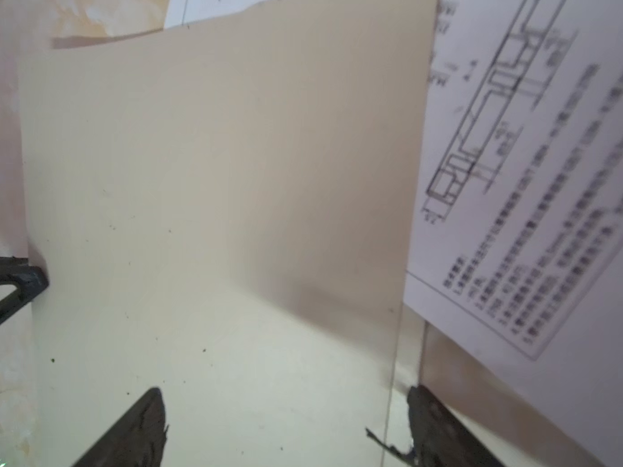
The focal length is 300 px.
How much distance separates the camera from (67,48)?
0.559 feet

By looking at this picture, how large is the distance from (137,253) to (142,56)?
0.092 meters

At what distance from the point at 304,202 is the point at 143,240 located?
9.3cm

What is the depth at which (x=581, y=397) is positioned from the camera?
88 mm

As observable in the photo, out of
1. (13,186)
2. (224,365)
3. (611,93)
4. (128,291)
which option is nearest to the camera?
(611,93)

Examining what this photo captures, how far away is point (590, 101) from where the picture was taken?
79mm

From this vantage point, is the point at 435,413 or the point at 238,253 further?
the point at 238,253

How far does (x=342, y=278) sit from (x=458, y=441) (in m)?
0.054

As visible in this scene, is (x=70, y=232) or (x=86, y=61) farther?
(x=70, y=232)

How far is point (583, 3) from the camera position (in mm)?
78

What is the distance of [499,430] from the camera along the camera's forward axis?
0.097m

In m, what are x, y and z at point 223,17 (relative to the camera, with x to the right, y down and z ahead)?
(-0.037, -0.083, 0.121)

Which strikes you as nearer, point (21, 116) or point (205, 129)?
point (205, 129)

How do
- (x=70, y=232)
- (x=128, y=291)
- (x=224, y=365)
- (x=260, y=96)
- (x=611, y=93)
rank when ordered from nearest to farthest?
1. (x=611, y=93)
2. (x=260, y=96)
3. (x=224, y=365)
4. (x=128, y=291)
5. (x=70, y=232)

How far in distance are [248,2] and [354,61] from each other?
5.2cm

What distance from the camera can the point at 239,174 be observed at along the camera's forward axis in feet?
0.399

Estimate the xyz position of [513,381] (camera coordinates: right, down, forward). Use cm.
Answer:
(5.8, 4.0, 9.4)

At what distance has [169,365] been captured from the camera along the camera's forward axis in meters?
0.153

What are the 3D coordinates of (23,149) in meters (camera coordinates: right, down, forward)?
(-0.210, -0.057, 0.200)

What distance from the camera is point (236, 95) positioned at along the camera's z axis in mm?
119

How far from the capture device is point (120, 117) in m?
0.150

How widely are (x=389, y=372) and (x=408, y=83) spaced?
9.0 cm
